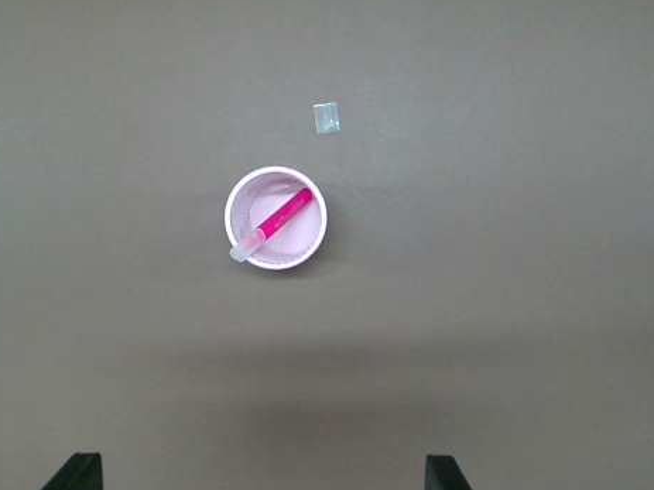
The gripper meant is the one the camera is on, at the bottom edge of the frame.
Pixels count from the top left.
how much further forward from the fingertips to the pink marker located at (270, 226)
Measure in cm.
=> 33.1 centimetres.
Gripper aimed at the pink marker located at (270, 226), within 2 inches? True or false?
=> False.
